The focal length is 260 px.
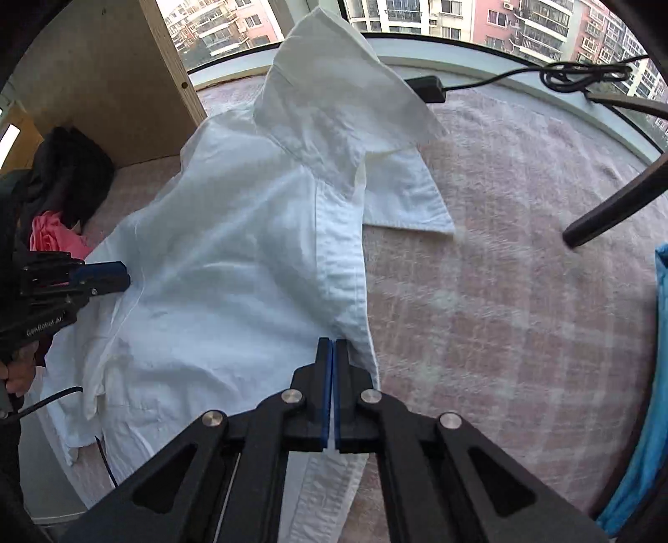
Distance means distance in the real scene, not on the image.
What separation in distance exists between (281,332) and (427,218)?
104mm

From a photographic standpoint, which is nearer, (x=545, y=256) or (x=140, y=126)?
(x=545, y=256)

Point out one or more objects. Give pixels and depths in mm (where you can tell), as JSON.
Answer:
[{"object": "pink checked bedcover", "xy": [521, 292], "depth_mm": 118}, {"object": "window", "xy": [417, 16]}, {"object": "white shirt", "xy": [234, 259], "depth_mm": 135}]

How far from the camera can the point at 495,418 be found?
103 millimetres

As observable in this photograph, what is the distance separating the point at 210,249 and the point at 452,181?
15.7 cm

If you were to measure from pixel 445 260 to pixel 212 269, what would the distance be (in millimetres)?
133

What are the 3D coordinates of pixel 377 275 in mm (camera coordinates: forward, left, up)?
(141, -23, 2)

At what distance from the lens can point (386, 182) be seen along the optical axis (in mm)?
150

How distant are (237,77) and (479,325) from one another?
14.90 inches

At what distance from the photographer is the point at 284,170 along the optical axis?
0.137 metres

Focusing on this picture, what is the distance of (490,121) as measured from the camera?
0.153 metres

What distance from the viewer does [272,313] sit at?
0.130 m

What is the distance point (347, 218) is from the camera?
13.2 centimetres

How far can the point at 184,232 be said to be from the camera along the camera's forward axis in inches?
5.61

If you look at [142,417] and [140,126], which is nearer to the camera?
[142,417]

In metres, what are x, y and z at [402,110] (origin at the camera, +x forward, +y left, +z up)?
(0.131, -0.041, 0.105)

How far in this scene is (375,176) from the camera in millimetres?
150

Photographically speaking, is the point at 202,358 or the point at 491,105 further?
the point at 491,105
